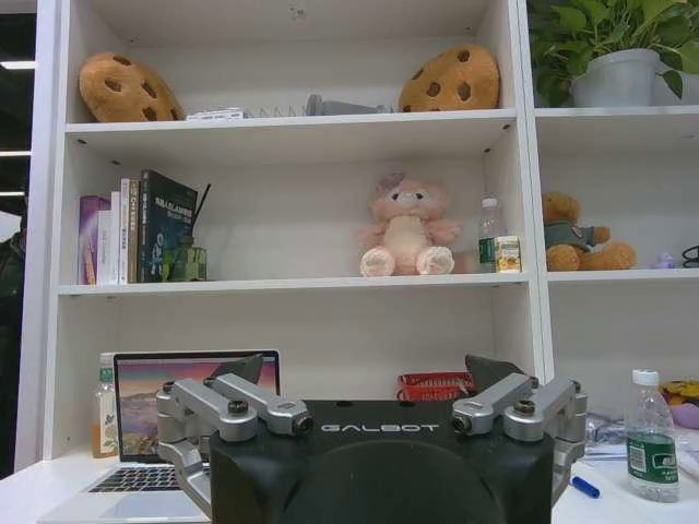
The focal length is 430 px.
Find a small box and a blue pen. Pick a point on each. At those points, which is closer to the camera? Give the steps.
Small box: pixel (508, 262), depth ≈ 89.1 cm
Blue pen: pixel (579, 483), depth ≈ 64.0 cm
Compare the depths: 64.0 < 89.1
Closer to the camera: blue pen
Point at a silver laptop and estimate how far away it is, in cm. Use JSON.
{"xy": [139, 491], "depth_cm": 64.9}
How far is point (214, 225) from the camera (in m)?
1.117
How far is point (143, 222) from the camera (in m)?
0.929
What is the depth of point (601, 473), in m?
0.693
